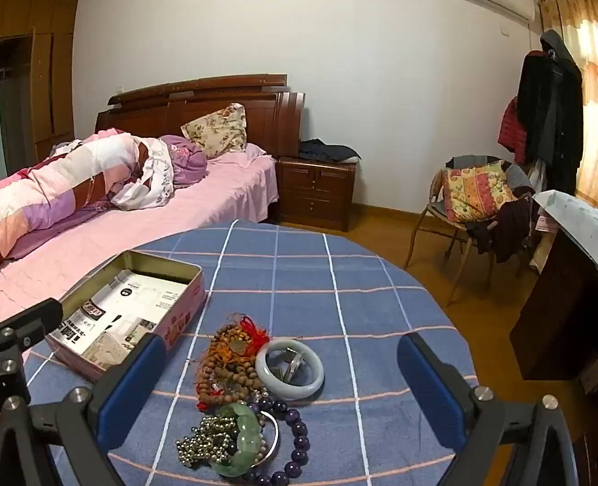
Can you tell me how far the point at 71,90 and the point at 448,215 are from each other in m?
3.838

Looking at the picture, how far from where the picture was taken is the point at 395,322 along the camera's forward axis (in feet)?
1.142

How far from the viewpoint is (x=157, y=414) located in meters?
0.209

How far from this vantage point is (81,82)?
2003 mm

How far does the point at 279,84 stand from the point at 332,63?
0.439m

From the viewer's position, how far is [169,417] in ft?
0.686

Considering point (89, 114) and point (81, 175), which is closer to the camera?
point (81, 175)

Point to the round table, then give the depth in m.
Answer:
(287, 272), 0.439 m

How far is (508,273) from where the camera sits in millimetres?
1625

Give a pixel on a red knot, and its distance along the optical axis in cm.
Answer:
(254, 333), 29.2 cm

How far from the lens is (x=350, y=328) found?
1.123ft

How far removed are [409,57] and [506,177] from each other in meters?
1.169

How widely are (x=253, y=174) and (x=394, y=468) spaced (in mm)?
1518

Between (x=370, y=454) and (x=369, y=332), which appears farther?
(x=369, y=332)

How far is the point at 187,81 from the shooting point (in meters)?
1.882

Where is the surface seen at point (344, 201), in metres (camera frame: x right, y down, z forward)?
(0.310, -0.280, 1.858)

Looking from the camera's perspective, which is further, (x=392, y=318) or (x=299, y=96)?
(x=299, y=96)

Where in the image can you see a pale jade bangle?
[290,384]

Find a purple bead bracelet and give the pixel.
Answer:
[299,440]

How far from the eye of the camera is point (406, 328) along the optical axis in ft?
1.104

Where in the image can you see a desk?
(582, 263)

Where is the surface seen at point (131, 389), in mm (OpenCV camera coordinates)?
(-54, 47, 69)

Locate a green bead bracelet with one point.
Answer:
(244, 438)
